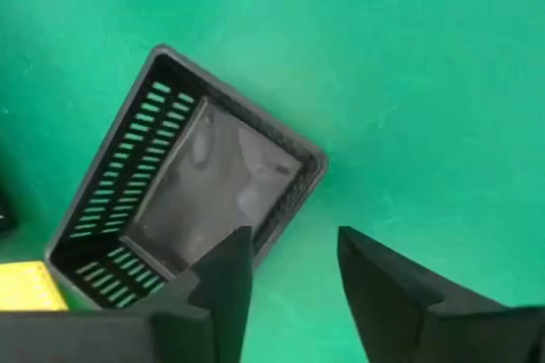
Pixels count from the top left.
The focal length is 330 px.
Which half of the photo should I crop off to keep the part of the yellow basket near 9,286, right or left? Right.
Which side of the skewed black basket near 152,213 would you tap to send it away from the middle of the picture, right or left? Right.
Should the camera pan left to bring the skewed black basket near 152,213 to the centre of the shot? Yes.
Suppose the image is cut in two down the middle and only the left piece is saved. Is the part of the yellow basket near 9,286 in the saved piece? Yes.
